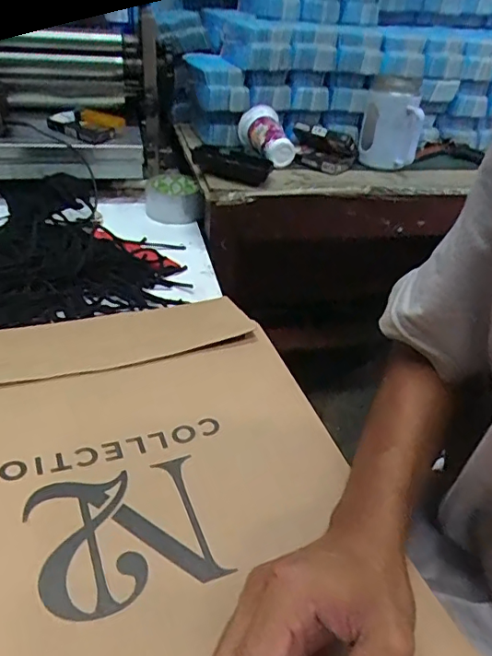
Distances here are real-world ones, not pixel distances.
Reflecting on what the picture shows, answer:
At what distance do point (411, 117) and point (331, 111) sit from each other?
0.14 m

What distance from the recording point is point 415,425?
1.240 feet

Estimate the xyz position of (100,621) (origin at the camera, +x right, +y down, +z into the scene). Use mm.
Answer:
(-83, 168, 301)

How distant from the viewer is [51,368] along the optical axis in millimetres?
439

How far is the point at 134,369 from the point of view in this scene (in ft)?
1.51

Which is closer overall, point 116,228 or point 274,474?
point 274,474

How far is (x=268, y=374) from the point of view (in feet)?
1.56

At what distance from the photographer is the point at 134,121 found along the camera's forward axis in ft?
2.71

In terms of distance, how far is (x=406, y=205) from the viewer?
788 mm

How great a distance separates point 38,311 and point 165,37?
0.52 metres

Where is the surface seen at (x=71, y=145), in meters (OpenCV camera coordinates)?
(-0.264, -0.276, 0.795)

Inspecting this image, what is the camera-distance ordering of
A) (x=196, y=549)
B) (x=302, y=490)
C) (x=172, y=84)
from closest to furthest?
1. (x=196, y=549)
2. (x=302, y=490)
3. (x=172, y=84)

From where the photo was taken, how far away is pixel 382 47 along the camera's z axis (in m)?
0.83

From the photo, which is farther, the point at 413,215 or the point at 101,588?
the point at 413,215

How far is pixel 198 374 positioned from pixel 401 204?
0.47m

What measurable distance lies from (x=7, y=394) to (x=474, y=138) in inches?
34.63

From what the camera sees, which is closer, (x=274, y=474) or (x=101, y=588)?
(x=101, y=588)

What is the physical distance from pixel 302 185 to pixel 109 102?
43.5 cm

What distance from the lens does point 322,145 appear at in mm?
804

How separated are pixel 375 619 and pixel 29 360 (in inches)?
12.87

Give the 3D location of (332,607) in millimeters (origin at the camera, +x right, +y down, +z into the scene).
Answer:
(42, 137, 258)

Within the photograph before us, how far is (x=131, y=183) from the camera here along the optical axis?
85.4 cm

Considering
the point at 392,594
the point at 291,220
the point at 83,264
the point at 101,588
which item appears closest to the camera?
the point at 392,594
